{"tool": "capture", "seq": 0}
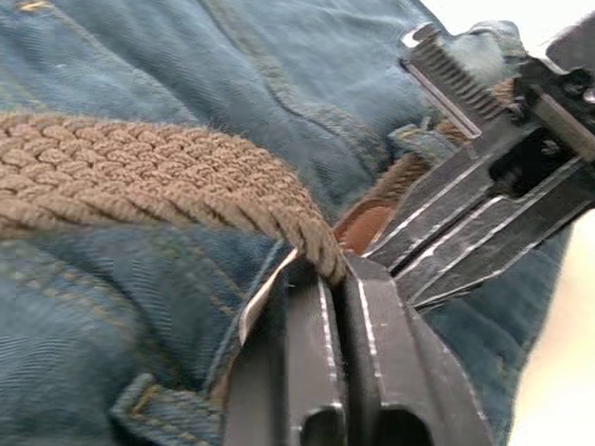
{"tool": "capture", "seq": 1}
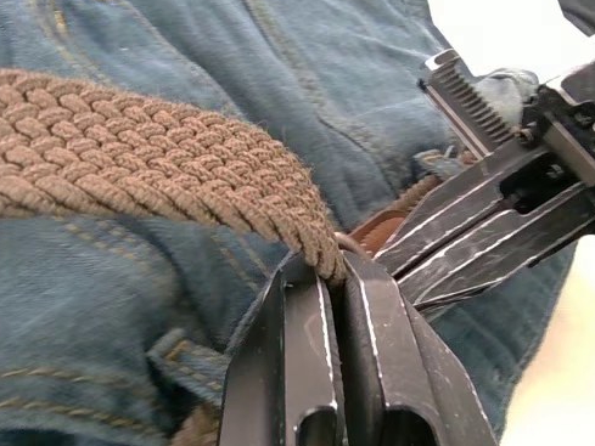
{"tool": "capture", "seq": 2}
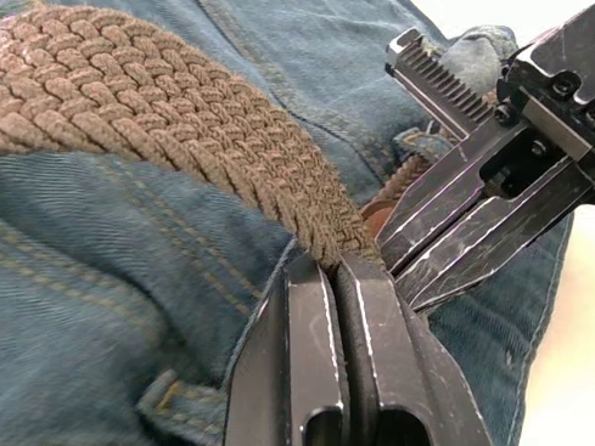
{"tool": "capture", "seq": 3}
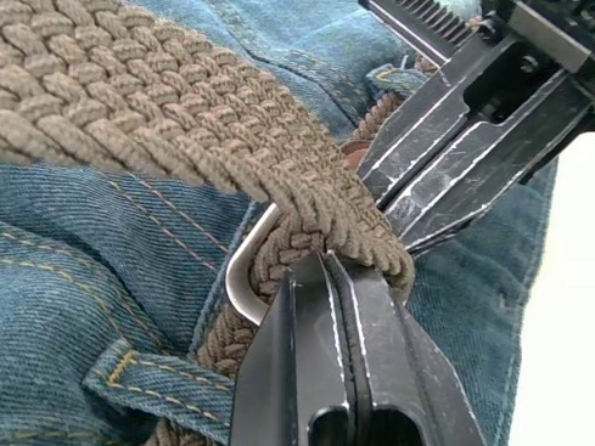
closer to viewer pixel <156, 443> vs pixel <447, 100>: pixel <156, 443>
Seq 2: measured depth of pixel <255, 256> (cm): 15
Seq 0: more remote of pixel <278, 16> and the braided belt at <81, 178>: pixel <278, 16>
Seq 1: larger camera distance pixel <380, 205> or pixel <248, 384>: pixel <380, 205>
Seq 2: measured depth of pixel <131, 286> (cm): 13
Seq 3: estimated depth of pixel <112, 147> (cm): 6
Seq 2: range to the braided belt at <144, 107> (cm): 7
